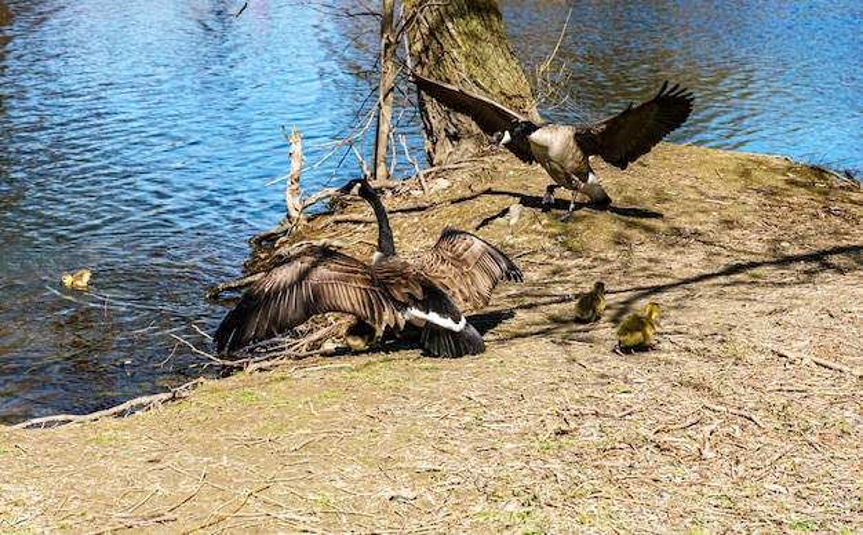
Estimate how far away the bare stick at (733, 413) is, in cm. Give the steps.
Edges: (703, 404), (764, 425)
True span ≈ 36.0 cm
Span in the image = √((764 - 703)² + (425 - 404)²) = 65 px
Focal length ≈ 900 px
Distance = focal length · true span / span in the image = 900 · 36.0 / 65 = 498.5 cm
